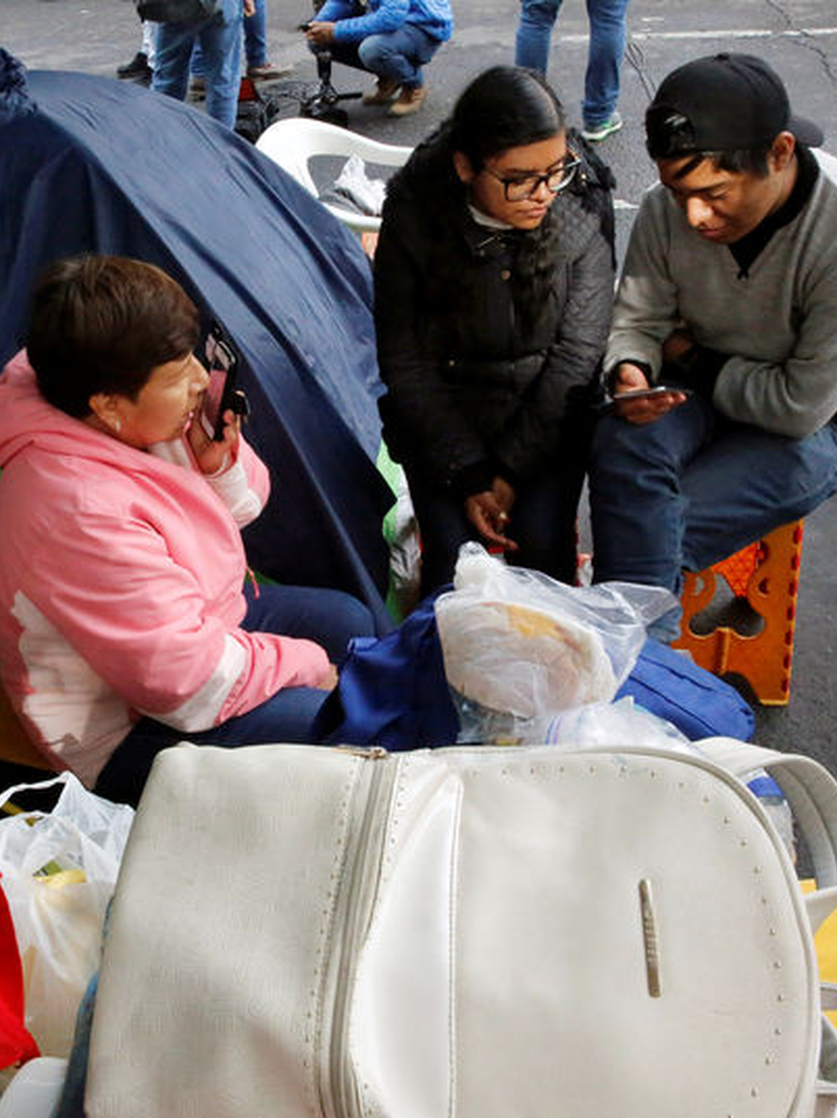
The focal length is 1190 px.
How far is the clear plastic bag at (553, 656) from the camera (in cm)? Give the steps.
Endpoints: (433, 608), (672, 608)
Real size ~ 32.1 cm
Size in pixels = 672 - 433 = 239 px
Distance = focal length * real size / size in pixels = 1190 * 32.1 / 239 = 159.8 cm
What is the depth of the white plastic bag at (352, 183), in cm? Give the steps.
Endpoints: (333, 181), (385, 198)
Real size ~ 18.8 cm
Size in pixels = sqrt((385 - 333)**2 + (198 - 181)**2) = 55 px
Distance = focal length * real size / size in pixels = 1190 * 18.8 / 55 = 406.8 cm
